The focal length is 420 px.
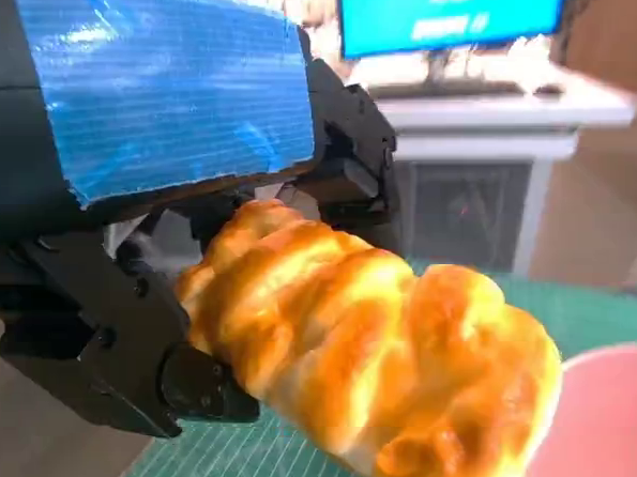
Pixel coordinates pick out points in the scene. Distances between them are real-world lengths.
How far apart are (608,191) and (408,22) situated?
1889 millimetres

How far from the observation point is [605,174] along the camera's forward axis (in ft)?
8.532

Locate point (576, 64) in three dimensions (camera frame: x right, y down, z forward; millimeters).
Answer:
(2168, -1463, 3558)

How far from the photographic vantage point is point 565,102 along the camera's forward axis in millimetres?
1021

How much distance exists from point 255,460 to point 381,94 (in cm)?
114.7

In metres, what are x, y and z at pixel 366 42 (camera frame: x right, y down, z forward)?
(0.132, -0.537, 1.150)

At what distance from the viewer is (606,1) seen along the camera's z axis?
325.1 cm

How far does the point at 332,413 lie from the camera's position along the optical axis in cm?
9.0

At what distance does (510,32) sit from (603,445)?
1.179 meters

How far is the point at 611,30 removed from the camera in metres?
3.287

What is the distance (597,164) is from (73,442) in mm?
3163

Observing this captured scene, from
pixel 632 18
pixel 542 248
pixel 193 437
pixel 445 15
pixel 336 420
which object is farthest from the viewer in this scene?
pixel 632 18

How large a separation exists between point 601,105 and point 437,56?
531mm

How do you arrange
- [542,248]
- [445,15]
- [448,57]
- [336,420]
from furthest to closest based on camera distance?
1. [542,248]
2. [448,57]
3. [445,15]
4. [336,420]

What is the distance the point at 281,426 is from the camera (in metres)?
0.296

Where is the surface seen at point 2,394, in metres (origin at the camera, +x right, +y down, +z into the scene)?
(-1.027, 0.507, 1.324)

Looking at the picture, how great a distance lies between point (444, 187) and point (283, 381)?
4.808ft

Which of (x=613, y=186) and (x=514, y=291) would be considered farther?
(x=613, y=186)

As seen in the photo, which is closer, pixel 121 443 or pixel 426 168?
pixel 121 443

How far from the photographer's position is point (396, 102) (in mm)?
1174

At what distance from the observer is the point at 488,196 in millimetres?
1455

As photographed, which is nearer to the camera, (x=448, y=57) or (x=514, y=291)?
(x=514, y=291)

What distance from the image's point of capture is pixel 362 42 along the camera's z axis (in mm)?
1149
